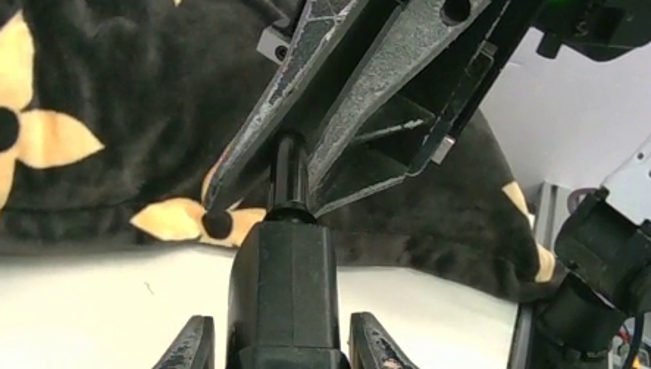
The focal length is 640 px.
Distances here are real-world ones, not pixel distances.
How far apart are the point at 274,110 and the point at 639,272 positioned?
43.4 centimetres

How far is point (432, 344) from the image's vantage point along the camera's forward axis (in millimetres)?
555

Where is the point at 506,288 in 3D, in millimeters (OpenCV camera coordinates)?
(177, 104, 627)

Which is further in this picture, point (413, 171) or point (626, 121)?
point (626, 121)

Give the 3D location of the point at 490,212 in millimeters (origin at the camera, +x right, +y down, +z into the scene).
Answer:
(158, 28, 620)

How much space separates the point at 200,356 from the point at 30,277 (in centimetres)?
46.1

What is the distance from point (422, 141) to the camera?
0.218 meters

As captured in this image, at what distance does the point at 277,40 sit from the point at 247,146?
0.282ft

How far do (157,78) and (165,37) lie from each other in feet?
0.121

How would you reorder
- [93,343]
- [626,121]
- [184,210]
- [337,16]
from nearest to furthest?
[337,16]
[93,343]
[184,210]
[626,121]

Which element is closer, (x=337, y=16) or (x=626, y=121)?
(x=337, y=16)

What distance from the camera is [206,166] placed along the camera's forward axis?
0.556 meters

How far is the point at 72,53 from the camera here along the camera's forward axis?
49.8 cm

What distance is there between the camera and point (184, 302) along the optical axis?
53.1 cm

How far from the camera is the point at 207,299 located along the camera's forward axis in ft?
1.777

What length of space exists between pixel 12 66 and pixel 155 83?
107mm

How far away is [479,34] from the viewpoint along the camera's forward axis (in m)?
0.197

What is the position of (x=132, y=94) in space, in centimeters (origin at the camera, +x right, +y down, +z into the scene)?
(-15.6, -7.2, 51.4)

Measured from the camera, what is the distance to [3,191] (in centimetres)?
48.0

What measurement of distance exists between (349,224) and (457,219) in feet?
0.354

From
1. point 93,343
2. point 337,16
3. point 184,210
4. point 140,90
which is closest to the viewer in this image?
point 337,16

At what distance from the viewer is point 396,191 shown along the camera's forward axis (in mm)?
596

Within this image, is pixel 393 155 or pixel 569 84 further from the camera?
pixel 569 84
